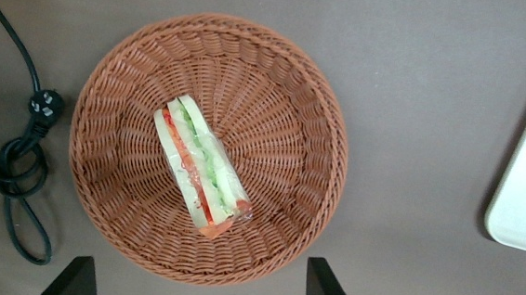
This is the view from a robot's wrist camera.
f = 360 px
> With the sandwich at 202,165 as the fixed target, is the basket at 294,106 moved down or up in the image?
down
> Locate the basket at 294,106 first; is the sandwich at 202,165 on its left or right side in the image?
left
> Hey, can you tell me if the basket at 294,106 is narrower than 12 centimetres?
No
